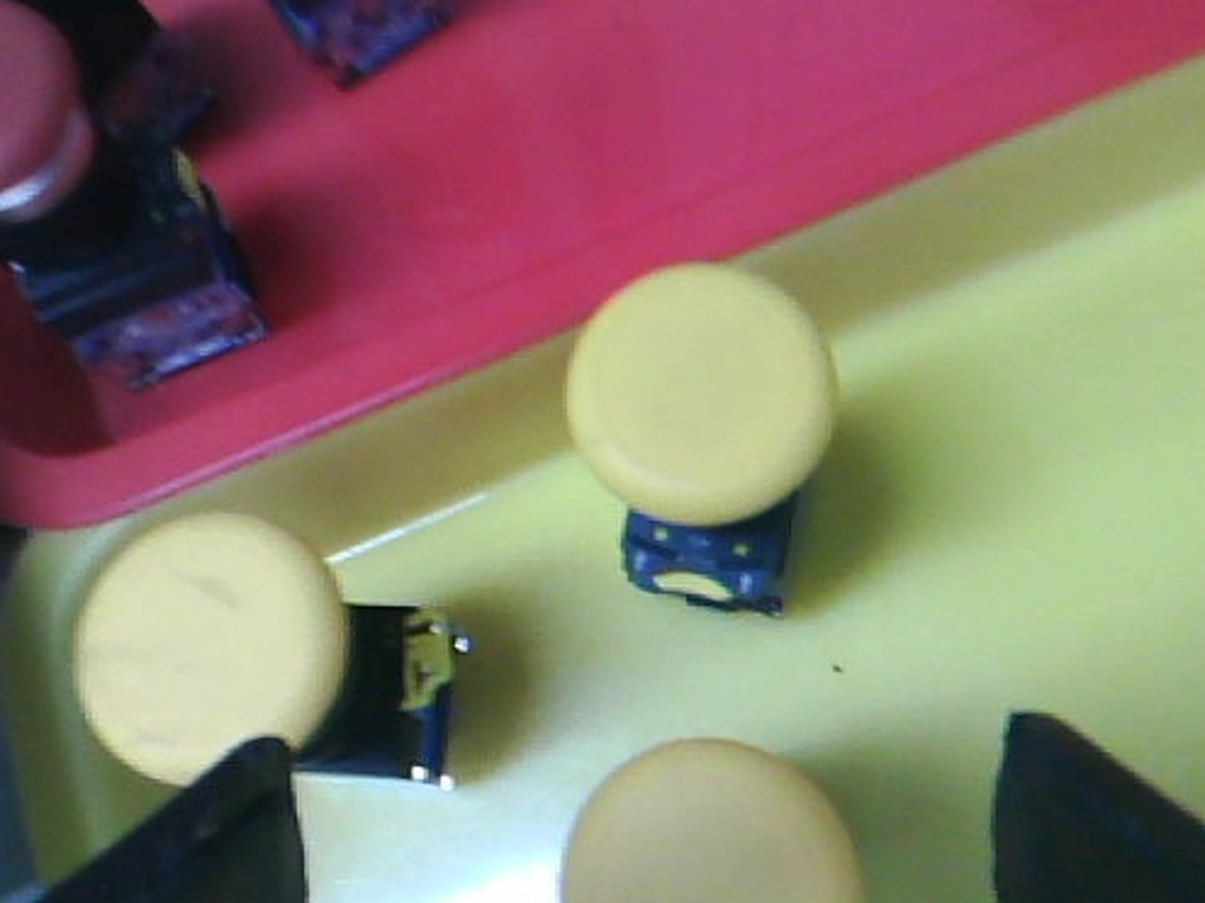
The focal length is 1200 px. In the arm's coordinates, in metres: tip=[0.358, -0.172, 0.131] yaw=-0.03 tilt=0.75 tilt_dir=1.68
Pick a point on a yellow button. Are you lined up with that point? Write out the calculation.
Yellow button: pixel (709, 901)
Spot straight below the gripper: (709, 852)
Gap right in the image ≈ -0.001 m
Gap up in the image ≈ -0.006 m
Image right, in the arm's axes = (cos(yaw), sin(yaw)) = (cos(-0.03), sin(-0.03)) = (1.000, -0.030)
Image up, in the arm's axes = (-sin(yaw), cos(yaw)) = (0.030, 1.000)
Move = gap right × image right + gap up × image up = -0.001 × (1.000, -0.030) + (-0.006) × (0.030, 1.000) = (-0.001, -0.006) m
New position = tip + move = (0.358, -0.172) + (-0.001, -0.006) = (0.357, -0.178) m
Length of the move = √((-0.001)² + (-0.006)²) = 0.006 m
Lined up (within 0.02 m)? 0.006 < 0.02, so yes
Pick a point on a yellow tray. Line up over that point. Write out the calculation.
Yellow tray: pixel (1184, 422)
Spot straight below the gripper: (709, 852)
Gap right in the image ≈ 0.089 m
Gap up in the image ≈ 0.085 m
Image right, in the arm's axes = (cos(yaw), sin(yaw)) = (cos(-0.03), sin(-0.03)) = (1.000, -0.030)
Image up, in the arm's axes = (-sin(yaw), cos(yaw)) = (0.030, 1.000)
Move = gap right × image right + gap up × image up = 0.089 × (1.000, -0.030) + 0.085 × (0.030, 1.000) = (0.092, 0.082) m
New position = tip + move = (0.358, -0.172) + (0.092, 0.082) = (0.450, -0.090) m
Length of the move = √(0.092² + 0.082²) = 0.123 m
Lined up before the move (within 0.02 m)? 0.123 ≥ 0.02, so no
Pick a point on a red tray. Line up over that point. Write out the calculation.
Red tray: pixel (673, 105)
Spot straight below the gripper: (709, 852)
Gap right in the image ≈ -0.008 m
Gap up in the image ≈ 0.166 m
Image right, in the arm's axes = (cos(yaw), sin(yaw)) = (cos(-0.03), sin(-0.03)) = (1.000, -0.030)
Image up, in the arm's axes = (-sin(yaw), cos(yaw)) = (0.030, 1.000)
Move = gap right × image right + gap up × image up = -0.008 × (1.000, -0.030) + 0.166 × (0.030, 1.000) = (-0.003, 0.166) m
New position = tip + move = (0.358, -0.172) + (-0.003, 0.166) = (0.355, -0.006) m
Length of the move = √((-0.003)² + 0.166²) = 0.166 m
Lined up before the move (within 0.02 m)? 0.166 ≥ 0.02, so no
